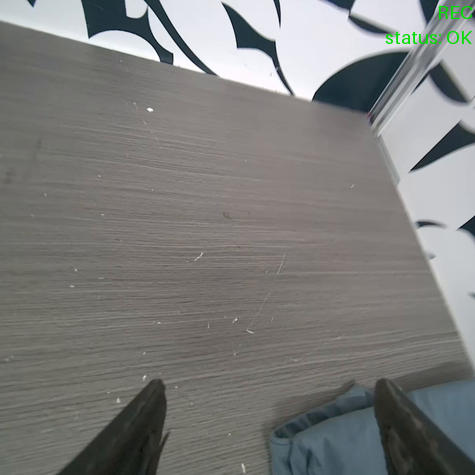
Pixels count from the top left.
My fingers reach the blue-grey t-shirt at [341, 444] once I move 5.5 centimetres to the right, 13.8 centimetres down and 5.5 centimetres forward.
